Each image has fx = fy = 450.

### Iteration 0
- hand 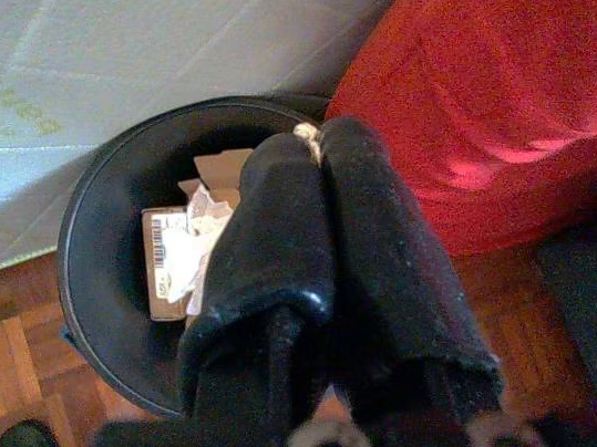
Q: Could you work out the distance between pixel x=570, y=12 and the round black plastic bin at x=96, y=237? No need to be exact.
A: About 416 millimeters.
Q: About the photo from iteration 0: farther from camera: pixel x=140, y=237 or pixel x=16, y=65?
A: Pixel x=140, y=237, it's more distant.
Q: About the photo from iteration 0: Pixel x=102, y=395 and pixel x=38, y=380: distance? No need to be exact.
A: Roughly 92 millimeters.

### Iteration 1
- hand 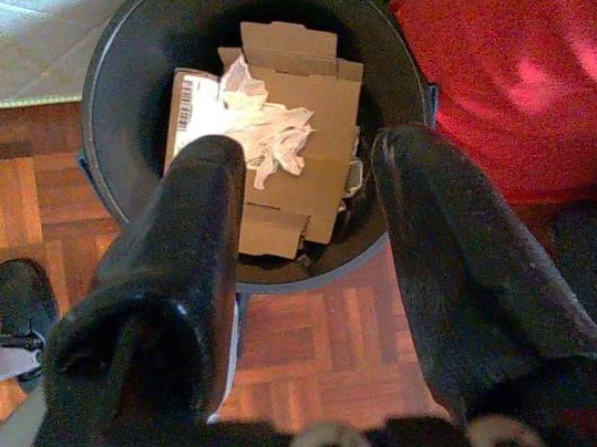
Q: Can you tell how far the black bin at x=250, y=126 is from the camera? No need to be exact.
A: Around 546 millimeters.
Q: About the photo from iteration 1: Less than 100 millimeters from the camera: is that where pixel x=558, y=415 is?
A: Yes.
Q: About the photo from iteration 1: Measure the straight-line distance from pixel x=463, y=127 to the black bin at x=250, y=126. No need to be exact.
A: About 253 millimeters apart.
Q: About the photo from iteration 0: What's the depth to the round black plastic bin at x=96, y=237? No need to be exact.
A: Roughly 440 millimeters.
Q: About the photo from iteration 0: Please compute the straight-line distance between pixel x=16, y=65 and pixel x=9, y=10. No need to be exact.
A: About 46 millimeters, straight-line.
